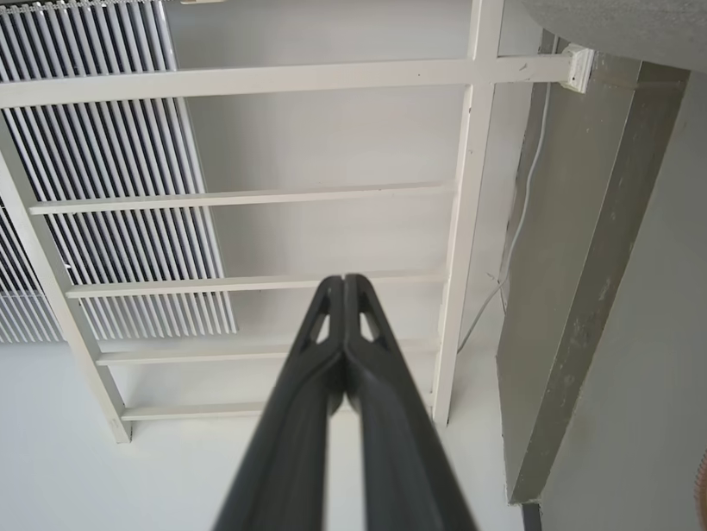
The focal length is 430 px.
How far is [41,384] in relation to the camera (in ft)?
3.804

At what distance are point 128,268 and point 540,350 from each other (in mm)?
905

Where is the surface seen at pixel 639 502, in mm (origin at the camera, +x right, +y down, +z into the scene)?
(467, 387, 702)

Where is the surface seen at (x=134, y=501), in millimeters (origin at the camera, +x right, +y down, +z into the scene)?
(-567, 615, 1074)

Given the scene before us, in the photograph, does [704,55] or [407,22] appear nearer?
[704,55]

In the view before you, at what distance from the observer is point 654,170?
2.016 ft

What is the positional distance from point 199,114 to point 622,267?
865 millimetres

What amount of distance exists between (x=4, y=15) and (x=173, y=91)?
1.115 ft

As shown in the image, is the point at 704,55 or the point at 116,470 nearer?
the point at 704,55

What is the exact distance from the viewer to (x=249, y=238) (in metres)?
1.073

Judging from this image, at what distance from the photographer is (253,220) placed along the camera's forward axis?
1048mm

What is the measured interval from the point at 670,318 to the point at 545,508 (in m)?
0.679

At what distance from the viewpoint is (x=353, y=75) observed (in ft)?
2.154

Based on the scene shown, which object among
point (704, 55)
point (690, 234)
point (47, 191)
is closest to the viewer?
point (704, 55)

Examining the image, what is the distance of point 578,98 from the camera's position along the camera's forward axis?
0.687 metres

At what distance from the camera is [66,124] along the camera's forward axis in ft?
2.440

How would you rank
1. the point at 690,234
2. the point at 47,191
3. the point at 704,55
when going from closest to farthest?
the point at 704,55 < the point at 690,234 < the point at 47,191

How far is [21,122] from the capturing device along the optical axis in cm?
73.8

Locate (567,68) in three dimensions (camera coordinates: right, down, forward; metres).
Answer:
(0.339, -0.310, 0.665)

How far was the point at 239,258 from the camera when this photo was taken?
110.0 cm

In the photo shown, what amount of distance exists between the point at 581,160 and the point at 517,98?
25.9 centimetres

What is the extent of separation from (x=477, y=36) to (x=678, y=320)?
0.501 m

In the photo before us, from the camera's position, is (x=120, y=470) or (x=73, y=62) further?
(x=120, y=470)
